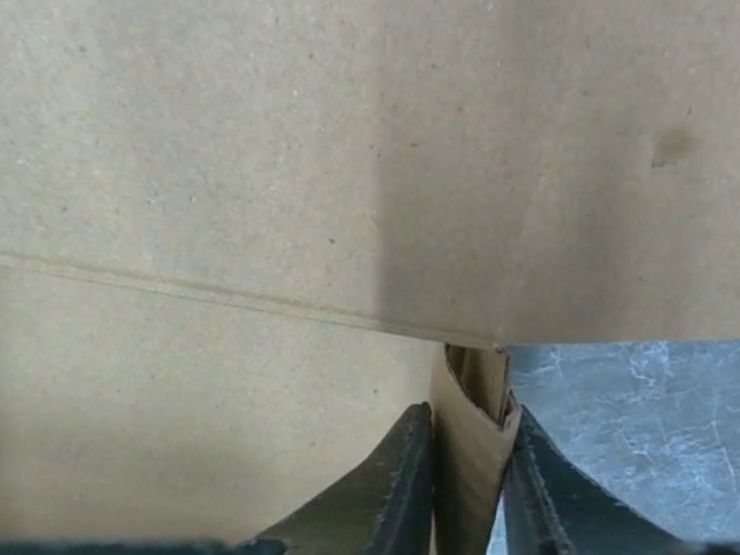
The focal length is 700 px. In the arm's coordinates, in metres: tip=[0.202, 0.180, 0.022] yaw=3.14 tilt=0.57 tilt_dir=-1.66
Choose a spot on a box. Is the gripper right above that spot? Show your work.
Box: at (254, 170)
Spot straight below the gripper: (467, 418)
Offset right in the image ≈ -0.029 m
Offset up in the image ≈ 0.056 m
Image right, in the arm's axes = (cos(yaw), sin(yaw)) = (cos(3.14), sin(3.14)) = (-1.000, 0.002)
Image up, in the arm's axes = (-sin(yaw), cos(yaw)) = (-0.002, -1.000)
Move = offset right × image right + offset up × image up = -0.029 × (-1.000, 0.002) + 0.056 × (-0.002, -1.000) = (0.029, -0.056) m
Goal = tip + move = (0.202, 0.180) + (0.029, -0.056) = (0.231, 0.124) m
Length of the move = √(0.029² + (-0.056)²) = 0.063 m
Lined up (within 0.02 m)? 0.063 ≥ 0.02, so no
